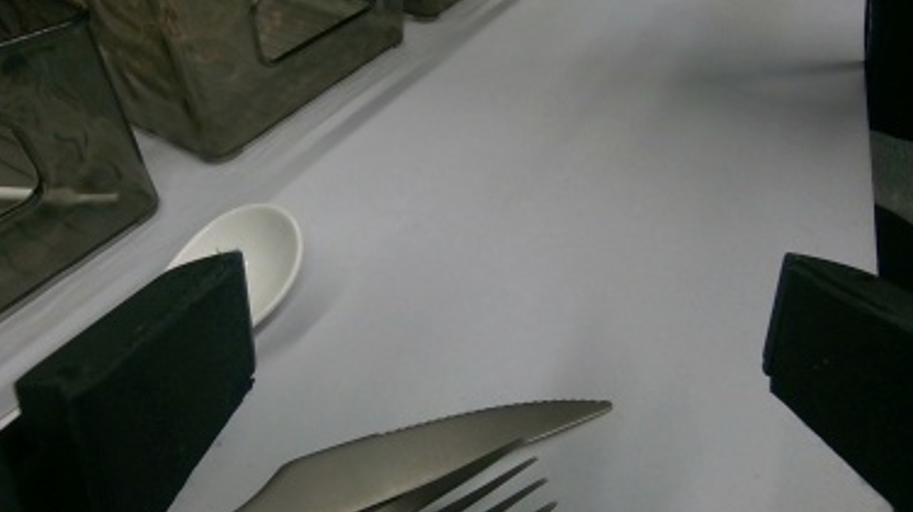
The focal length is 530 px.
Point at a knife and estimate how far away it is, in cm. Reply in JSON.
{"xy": [333, 484], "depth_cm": 14.1}
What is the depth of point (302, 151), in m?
0.241
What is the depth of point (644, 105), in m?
0.291
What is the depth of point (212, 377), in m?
0.073
